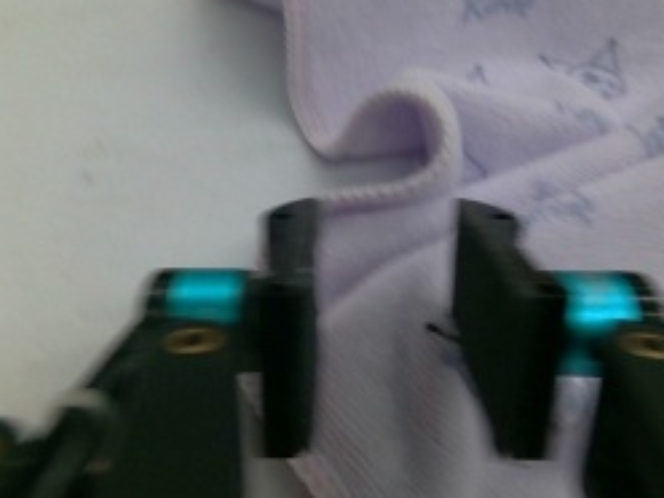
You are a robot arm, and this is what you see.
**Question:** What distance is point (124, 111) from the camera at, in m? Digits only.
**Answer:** 0.162

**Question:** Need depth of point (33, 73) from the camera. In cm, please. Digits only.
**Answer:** 16.5

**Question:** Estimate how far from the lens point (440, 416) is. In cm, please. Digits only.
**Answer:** 9.6

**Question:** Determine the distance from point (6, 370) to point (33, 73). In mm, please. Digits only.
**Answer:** 92

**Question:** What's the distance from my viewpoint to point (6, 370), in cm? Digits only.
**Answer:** 11.8

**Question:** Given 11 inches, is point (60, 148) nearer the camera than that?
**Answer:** yep

